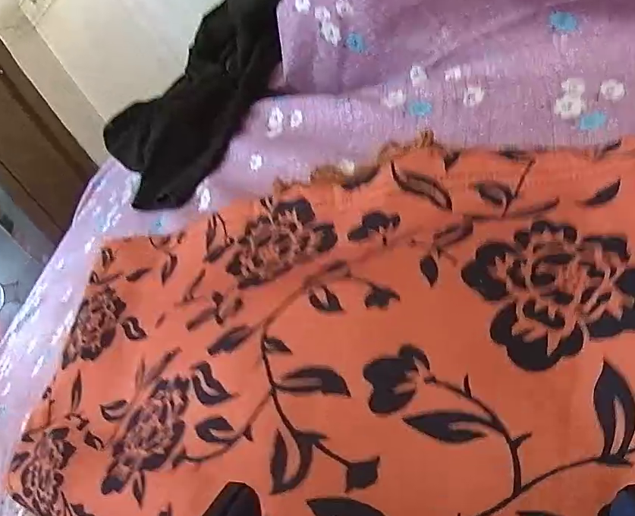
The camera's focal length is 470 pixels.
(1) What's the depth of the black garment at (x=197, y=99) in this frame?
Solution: ~21 in
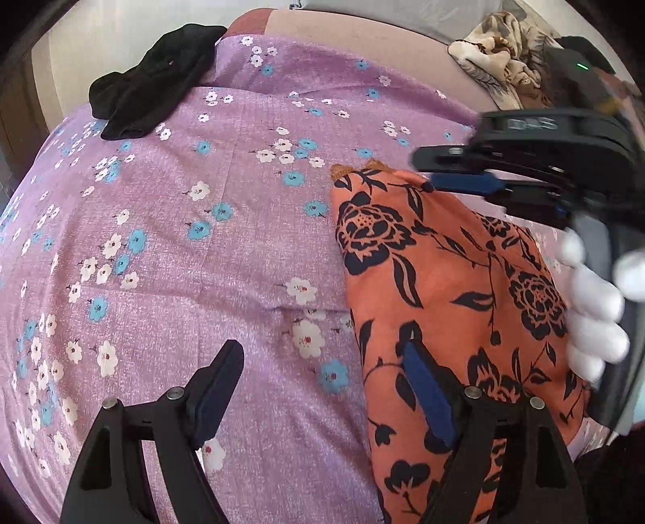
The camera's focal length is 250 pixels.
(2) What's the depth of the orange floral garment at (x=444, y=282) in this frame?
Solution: ~5 in
